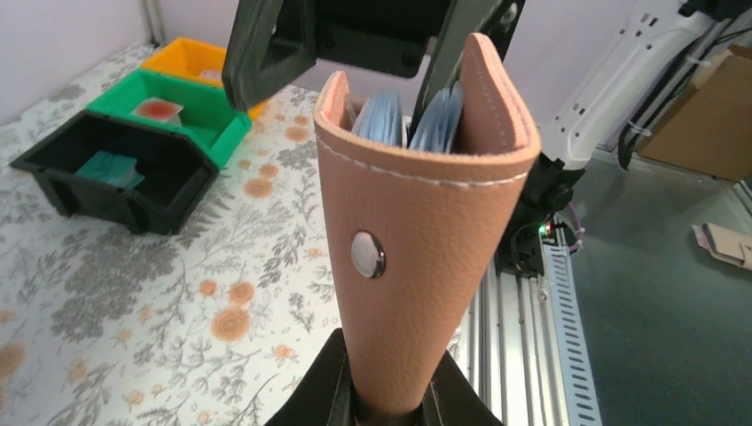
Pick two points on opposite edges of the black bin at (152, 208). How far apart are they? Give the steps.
Physical span: about 13.1 cm
Edges: (101, 218), (126, 120)
Apparent span = sqrt((126 - 101)^2 + (218 - 120)^2) = 101 px
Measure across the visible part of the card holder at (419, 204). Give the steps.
Physical span: about 2.6 cm
Edges: (328, 239), (511, 212)
Apparent span = sqrt((511 - 328)^2 + (239 - 212)^2) = 185 px
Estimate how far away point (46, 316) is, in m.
0.40
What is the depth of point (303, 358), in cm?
41.7
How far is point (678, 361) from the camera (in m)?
0.50
